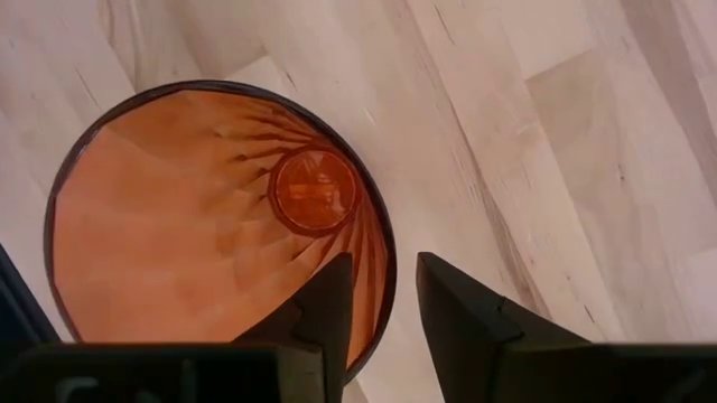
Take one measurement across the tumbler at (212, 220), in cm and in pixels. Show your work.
True span: about 23.7 cm
Endpoints: (50, 194), (394, 250)
Apparent span = sqrt((394 - 50)^2 + (250 - 194)^2) = 349 px
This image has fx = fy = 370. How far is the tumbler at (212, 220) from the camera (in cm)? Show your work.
Distance = focal length * true span / apparent span = 370 * 23.7 / 349 = 25.1 cm
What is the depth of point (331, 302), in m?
0.073
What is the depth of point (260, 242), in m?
0.255
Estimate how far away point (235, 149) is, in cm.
24.1
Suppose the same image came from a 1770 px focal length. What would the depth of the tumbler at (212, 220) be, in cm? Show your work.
Distance = focal length * true span / apparent span = 1770 * 23.7 / 349 = 120.2 cm
